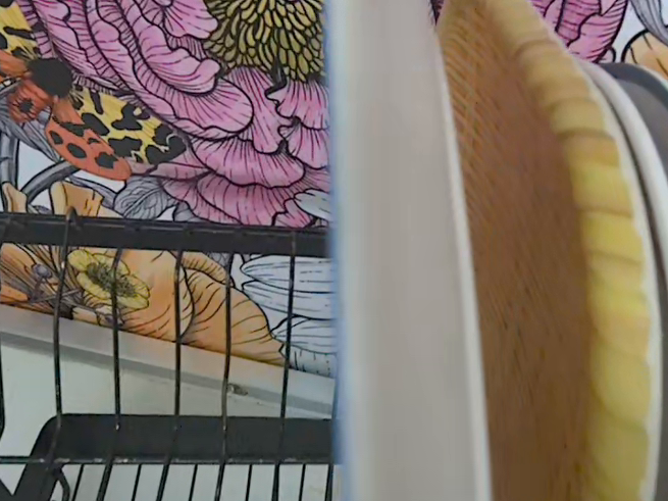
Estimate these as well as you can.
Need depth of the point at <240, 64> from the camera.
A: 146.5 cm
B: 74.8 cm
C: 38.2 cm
C
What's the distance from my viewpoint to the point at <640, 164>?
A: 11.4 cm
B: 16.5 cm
A
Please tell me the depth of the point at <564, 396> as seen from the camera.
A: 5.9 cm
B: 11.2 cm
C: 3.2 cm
B
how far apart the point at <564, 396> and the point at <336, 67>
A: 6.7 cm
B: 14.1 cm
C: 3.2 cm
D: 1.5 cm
A
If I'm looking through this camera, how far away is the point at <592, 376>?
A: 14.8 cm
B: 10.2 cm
B
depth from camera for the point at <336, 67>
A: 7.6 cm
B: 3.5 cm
A
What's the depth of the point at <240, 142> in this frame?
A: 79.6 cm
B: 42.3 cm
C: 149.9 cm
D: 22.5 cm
B
